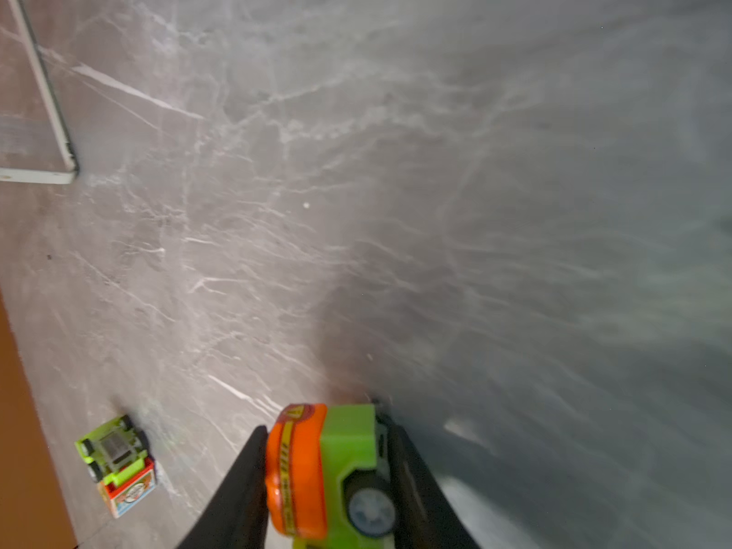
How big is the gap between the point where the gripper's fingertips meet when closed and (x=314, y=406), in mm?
10

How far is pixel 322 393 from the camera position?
0.381ft

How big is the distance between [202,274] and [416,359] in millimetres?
105

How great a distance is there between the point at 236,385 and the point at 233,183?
0.285ft

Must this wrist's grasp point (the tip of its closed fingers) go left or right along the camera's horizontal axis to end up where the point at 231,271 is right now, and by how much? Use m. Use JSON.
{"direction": "left", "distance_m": 0.046}

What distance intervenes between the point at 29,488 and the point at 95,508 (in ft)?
0.685

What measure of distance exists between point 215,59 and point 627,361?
15.3 cm

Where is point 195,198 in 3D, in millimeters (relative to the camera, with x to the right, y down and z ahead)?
(-78, -33, 132)

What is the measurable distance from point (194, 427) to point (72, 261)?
0.560 ft

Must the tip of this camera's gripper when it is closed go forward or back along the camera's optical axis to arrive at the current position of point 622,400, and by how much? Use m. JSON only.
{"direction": "back", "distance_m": 0.020}

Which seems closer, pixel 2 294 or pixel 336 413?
pixel 336 413

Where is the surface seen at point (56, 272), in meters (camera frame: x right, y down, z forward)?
(-0.273, -0.001, 0.240)

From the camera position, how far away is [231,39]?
0.106 m

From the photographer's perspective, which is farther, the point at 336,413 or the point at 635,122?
the point at 336,413

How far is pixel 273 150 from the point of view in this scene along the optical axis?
106 mm

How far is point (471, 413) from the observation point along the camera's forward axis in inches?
3.57

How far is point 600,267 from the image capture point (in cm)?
7.2

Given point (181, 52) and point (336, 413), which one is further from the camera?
point (181, 52)

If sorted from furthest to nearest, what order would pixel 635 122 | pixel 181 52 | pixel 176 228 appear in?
pixel 176 228 > pixel 181 52 > pixel 635 122

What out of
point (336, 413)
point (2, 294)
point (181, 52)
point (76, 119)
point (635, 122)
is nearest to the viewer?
point (635, 122)

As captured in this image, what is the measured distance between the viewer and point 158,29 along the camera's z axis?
0.124 metres

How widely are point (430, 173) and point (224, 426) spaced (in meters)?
0.148

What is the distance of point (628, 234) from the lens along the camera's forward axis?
0.227ft

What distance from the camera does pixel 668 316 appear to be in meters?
0.069

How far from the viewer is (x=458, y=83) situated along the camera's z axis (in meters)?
0.077

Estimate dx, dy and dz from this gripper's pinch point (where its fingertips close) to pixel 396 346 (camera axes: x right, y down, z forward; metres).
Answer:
(0.022, -0.027, 0.003)

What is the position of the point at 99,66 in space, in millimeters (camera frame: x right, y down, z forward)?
(-150, -110, 152)
